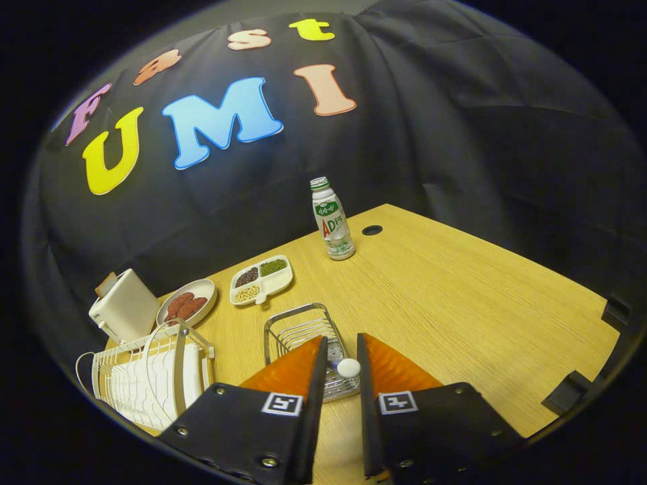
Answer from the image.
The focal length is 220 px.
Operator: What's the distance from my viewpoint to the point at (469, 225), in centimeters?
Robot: 70.5 cm.
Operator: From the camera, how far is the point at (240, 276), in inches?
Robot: 21.5 in.
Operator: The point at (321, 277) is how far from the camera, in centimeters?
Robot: 45.5 cm.
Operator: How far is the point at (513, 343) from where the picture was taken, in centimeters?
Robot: 15.2 cm.
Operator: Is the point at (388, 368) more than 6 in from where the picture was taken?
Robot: No.
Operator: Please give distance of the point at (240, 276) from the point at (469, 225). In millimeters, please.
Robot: 804 mm.
